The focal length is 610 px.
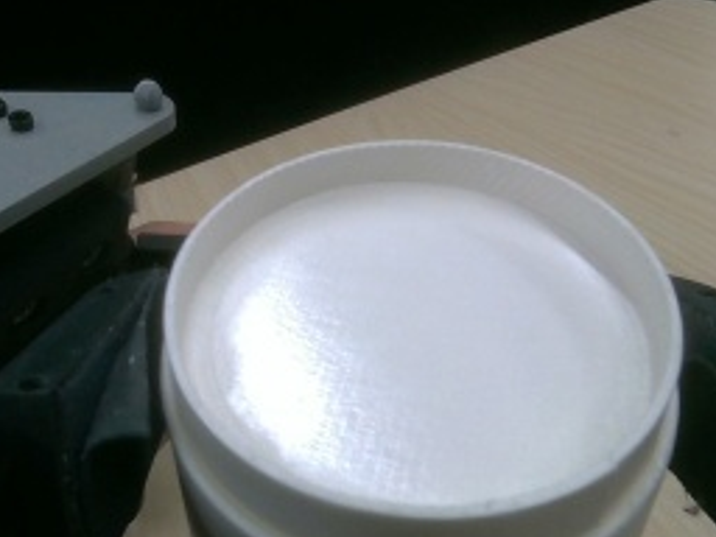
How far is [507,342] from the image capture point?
0.074m

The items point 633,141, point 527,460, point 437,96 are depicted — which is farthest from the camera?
point 437,96

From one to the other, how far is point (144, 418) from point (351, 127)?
0.424 m

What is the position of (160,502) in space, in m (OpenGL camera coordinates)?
(-0.079, -0.094, -0.243)

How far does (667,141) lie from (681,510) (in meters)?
0.260

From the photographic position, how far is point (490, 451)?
64 mm

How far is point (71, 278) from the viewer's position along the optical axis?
0.122m

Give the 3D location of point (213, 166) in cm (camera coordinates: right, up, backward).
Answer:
(-10.9, 7.7, -45.4)

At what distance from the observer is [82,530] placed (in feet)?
0.214

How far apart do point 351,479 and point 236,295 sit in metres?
0.028

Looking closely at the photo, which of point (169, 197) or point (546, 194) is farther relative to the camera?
point (169, 197)

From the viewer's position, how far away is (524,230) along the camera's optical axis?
0.280 feet

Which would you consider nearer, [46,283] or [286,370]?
[286,370]

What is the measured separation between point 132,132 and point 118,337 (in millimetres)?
54

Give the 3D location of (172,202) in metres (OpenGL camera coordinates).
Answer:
(-0.130, 0.046, -0.421)

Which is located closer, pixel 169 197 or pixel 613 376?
pixel 613 376

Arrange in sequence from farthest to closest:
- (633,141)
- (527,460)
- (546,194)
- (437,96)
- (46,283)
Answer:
(437,96) > (633,141) > (46,283) > (546,194) > (527,460)

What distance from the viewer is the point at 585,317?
0.250 ft

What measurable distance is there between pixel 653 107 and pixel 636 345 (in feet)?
1.354

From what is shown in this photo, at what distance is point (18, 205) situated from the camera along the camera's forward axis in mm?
98

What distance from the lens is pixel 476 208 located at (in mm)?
87

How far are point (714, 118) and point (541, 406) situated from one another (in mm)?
416

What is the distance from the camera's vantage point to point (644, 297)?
0.249ft
